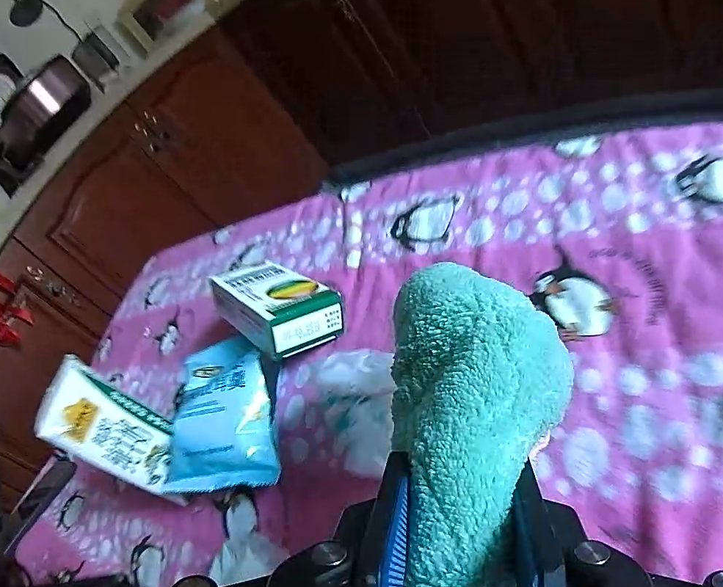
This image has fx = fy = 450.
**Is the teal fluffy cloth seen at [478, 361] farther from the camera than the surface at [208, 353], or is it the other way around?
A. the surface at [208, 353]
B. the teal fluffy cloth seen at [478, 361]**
A. the surface at [208, 353]

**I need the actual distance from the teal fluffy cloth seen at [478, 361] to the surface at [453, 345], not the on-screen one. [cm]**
1.2 centimetres

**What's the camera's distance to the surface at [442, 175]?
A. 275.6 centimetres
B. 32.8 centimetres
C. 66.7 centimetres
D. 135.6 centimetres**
B. 32.8 centimetres

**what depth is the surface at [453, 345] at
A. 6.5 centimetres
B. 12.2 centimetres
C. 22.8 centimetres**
B. 12.2 centimetres

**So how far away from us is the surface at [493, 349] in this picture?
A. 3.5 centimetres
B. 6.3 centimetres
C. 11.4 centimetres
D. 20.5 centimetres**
C. 11.4 centimetres

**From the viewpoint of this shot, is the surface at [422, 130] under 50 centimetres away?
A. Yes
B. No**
B. No

